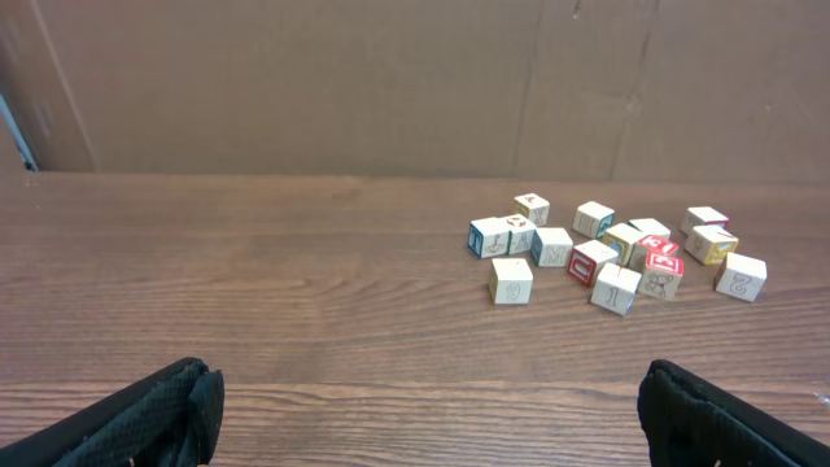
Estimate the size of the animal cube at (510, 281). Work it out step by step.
True size ~ 3.9 cm
Endpoints: (510, 258), (510, 302)
Apparent size = 302 - 258 = 44 px
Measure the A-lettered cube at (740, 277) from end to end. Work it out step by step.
True size ~ 3.7 cm
Endpoints: (734, 295), (747, 257)
Apparent size = sqrt((747 - 734)**2 + (295 - 257)**2) = 40 px
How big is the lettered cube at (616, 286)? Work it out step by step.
True size ~ 3.8 cm
Endpoints: (608, 309), (623, 267)
Apparent size = sqrt((623 - 608)**2 + (309 - 267)**2) = 45 px
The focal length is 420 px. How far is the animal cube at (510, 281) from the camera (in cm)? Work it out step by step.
Depth = focal length * true size / apparent size = 420 * 3.9 / 44 = 37.2 cm
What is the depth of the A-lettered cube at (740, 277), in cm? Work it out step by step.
Depth = focal length * true size / apparent size = 420 * 3.7 / 40 = 38.9 cm
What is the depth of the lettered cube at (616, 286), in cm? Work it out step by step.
Depth = focal length * true size / apparent size = 420 * 3.8 / 45 = 35.5 cm
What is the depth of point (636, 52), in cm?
53.3
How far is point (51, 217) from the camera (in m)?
0.491
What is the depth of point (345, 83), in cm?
55.2
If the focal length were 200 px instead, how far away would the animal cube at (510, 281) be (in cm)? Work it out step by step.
Depth = focal length * true size / apparent size = 200 * 3.9 / 44 = 17.7 cm
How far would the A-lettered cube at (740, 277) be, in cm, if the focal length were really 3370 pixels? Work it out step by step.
Depth = focal length * true size / apparent size = 3370 * 3.7 / 40 = 311.7 cm
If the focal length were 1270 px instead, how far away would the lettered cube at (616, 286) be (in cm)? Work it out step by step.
Depth = focal length * true size / apparent size = 1270 * 3.8 / 45 = 107.2 cm
